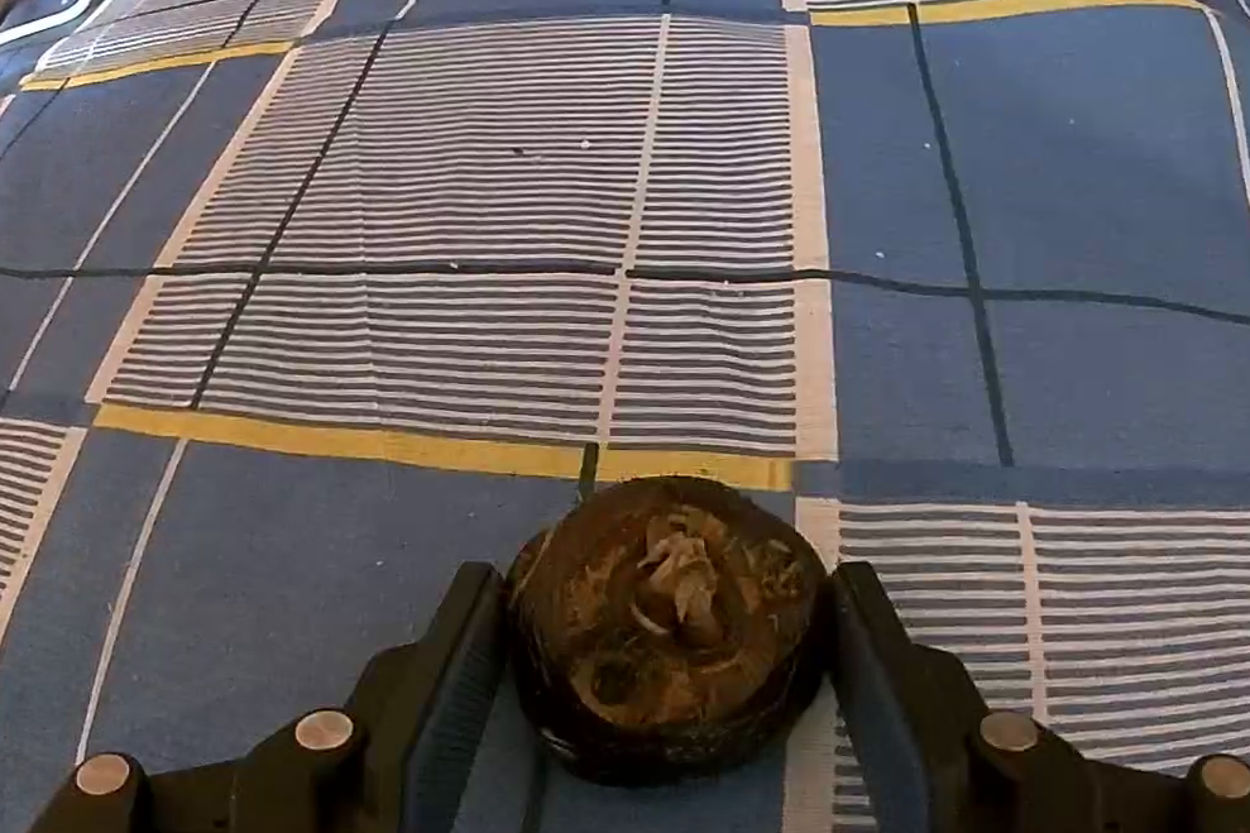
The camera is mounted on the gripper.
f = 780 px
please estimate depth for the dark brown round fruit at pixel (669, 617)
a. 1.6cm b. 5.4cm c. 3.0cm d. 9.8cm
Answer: d
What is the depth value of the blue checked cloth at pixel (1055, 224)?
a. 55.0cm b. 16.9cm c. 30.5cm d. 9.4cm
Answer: b
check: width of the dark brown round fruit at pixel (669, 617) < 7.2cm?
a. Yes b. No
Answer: a
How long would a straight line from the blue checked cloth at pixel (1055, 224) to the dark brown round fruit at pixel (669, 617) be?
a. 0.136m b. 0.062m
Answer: a
